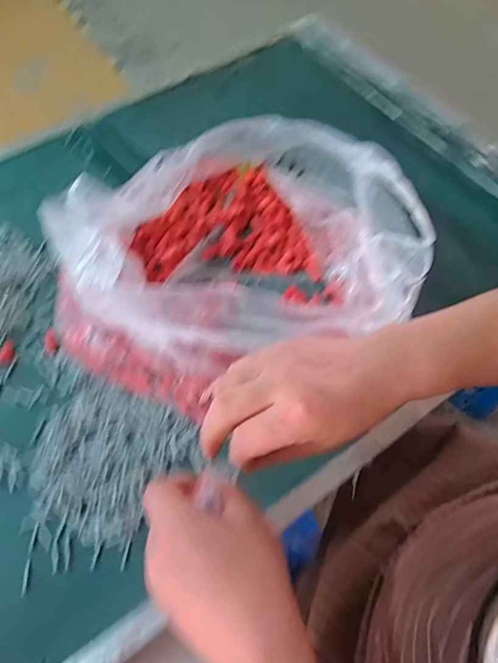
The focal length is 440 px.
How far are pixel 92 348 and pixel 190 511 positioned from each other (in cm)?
22.3

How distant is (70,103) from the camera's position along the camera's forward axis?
168.6 cm

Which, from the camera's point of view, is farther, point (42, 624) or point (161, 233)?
point (161, 233)

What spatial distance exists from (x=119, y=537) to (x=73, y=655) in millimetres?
90

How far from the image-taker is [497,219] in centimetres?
55.6

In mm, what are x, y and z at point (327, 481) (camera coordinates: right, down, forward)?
(75, 143, 423)

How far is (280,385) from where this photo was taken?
28.4 cm

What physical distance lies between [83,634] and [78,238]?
0.337m

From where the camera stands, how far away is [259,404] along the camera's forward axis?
0.282 m

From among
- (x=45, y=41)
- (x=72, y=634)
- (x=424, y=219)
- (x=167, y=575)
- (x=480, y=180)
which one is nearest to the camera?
(x=167, y=575)

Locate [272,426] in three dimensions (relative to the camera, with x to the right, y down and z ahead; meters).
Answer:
(0.015, 0.059, 0.277)

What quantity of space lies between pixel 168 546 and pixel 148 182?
0.399m

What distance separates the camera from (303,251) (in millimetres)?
519

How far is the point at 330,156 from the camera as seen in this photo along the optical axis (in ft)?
1.669

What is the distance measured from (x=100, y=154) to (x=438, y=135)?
1.555 ft

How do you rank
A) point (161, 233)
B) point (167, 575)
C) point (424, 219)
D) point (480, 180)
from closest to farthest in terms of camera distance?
point (167, 575)
point (424, 219)
point (161, 233)
point (480, 180)

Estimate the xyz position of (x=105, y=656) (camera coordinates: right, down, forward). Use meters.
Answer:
(-0.116, 0.261, 0.357)

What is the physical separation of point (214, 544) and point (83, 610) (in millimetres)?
193

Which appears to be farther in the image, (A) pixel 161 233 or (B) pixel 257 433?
(A) pixel 161 233

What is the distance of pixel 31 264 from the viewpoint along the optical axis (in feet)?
1.702

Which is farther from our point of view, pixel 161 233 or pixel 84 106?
pixel 84 106

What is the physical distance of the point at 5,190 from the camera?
57.7 cm

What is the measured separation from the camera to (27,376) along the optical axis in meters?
0.462
